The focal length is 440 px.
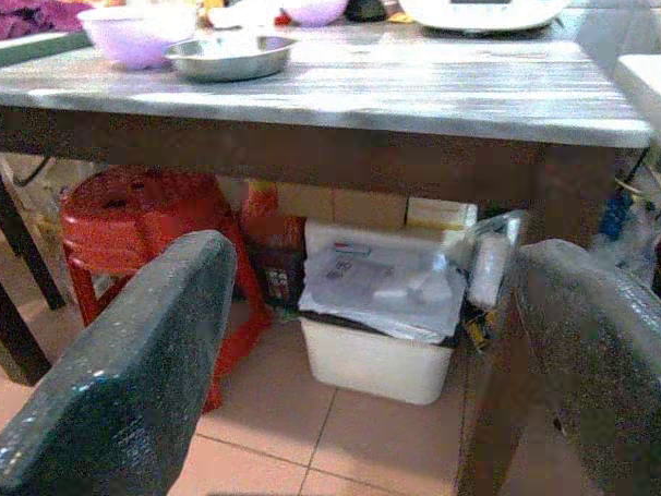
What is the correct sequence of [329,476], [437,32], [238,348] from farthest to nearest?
[238,348]
[329,476]
[437,32]

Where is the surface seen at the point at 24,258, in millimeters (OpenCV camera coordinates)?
(-808, 29, 1181)

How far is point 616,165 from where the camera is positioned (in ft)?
1.224

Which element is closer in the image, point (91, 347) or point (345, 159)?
point (91, 347)

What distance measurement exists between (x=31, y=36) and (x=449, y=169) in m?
0.717

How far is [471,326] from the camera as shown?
1.006 m

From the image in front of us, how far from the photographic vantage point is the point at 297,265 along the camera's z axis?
1191 millimetres

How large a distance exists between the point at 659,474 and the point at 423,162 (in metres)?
0.398

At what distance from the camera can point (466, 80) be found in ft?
1.535

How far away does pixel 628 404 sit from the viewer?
6.4 cm

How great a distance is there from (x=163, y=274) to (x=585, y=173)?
1.333 ft

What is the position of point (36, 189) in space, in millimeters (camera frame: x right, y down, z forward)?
(-850, -171, 1292)

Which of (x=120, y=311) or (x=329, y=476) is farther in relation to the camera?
(x=329, y=476)

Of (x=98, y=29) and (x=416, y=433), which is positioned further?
(x=416, y=433)

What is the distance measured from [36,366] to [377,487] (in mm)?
838

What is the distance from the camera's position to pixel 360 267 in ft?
3.157

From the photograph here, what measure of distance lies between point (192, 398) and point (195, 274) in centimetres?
2.1

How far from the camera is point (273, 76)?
50.9 centimetres

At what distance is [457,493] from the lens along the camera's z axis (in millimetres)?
778

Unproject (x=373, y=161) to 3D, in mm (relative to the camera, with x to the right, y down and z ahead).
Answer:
(44, -88, 455)

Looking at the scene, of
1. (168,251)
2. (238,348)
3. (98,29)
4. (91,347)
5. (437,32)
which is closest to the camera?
(91,347)

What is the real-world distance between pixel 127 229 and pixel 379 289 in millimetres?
486

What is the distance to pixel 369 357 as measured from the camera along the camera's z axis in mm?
925
